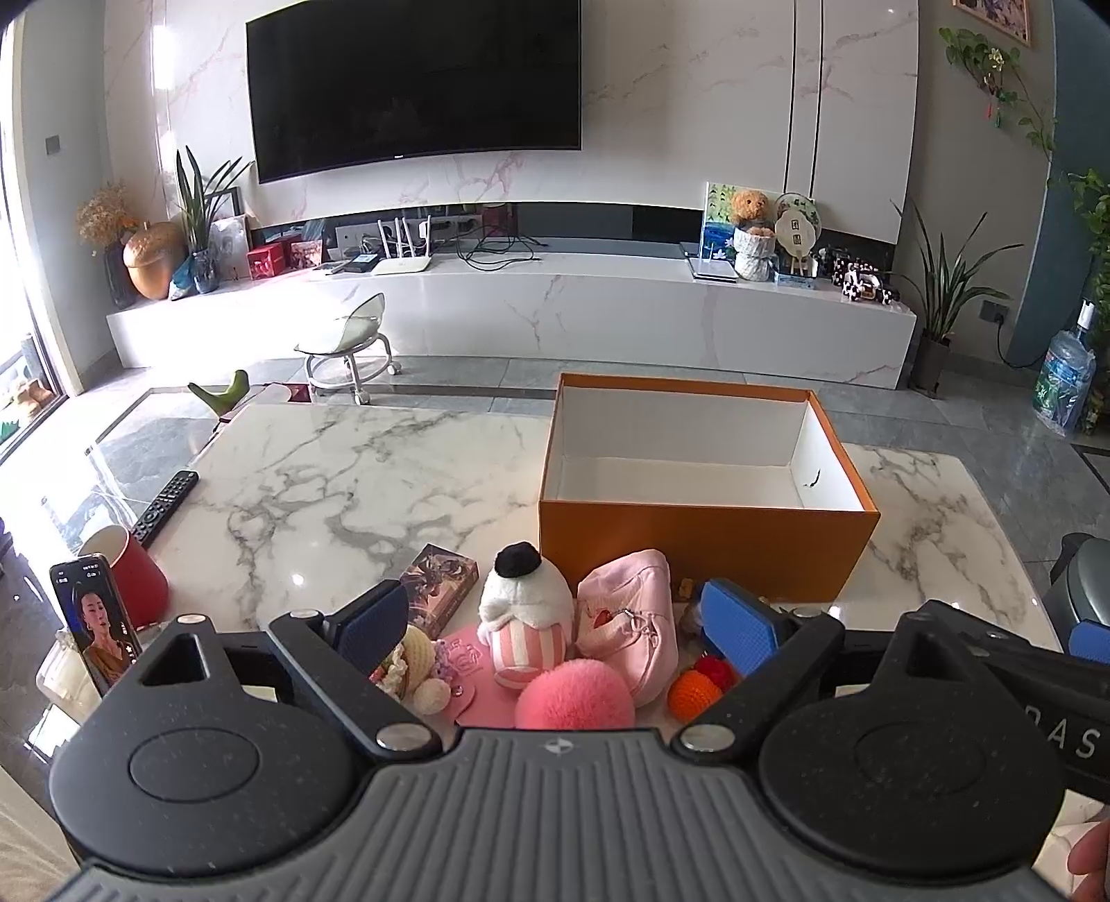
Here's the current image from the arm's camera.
How wide is the pink fabric pouch at (637, 643) where the fingers would close on it? Roughly is fine.
Answer: approximately 72 mm
Between the orange box at (741, 483) and the fluffy pink pom-pom at (583, 693), what's closest to the camera?
Answer: the fluffy pink pom-pom
